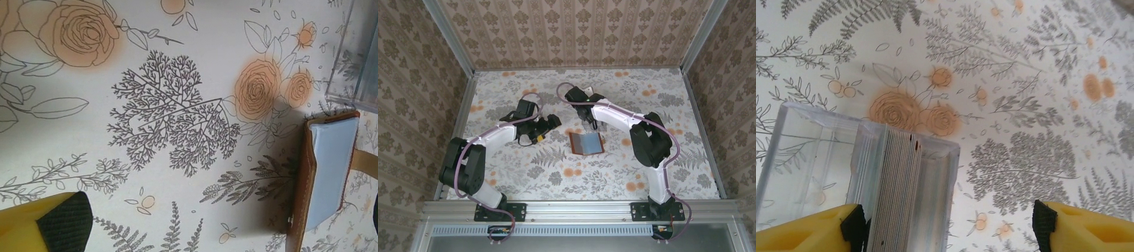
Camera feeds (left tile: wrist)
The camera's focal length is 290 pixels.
### does the card holder at (x=325, y=171) fall within 29 centimetres of gripper tips
Write 1 for yes and 0 for no.
1

